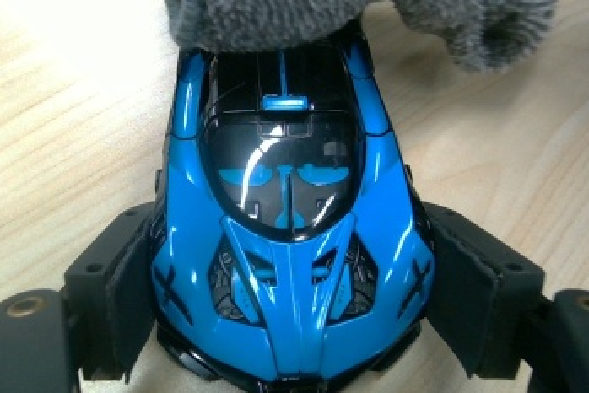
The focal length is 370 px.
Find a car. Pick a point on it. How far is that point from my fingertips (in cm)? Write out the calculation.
Where the fingertips would meet: pixel (281, 227), depth ~ 11.4 cm
Car: pixel (292, 262), depth ~ 7.5 cm
Forward = object depth - fingertip depth = 7.5 - 11.4 = -3.9 cm
Right of the fingertips ~ -0.1 cm
Down from the fingertips ~ 0.5 cm
Straight-line distance = sqrt(forward**2 + right**2 + down**2) = sqrt((-3.9)**2 + (-0.1)**2 + 0.5**2) = 3.9 cm
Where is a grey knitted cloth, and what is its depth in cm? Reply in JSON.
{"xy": [491, 31], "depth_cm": 11.3}
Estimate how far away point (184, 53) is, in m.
0.102
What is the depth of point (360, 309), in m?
0.073
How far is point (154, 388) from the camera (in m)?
0.092
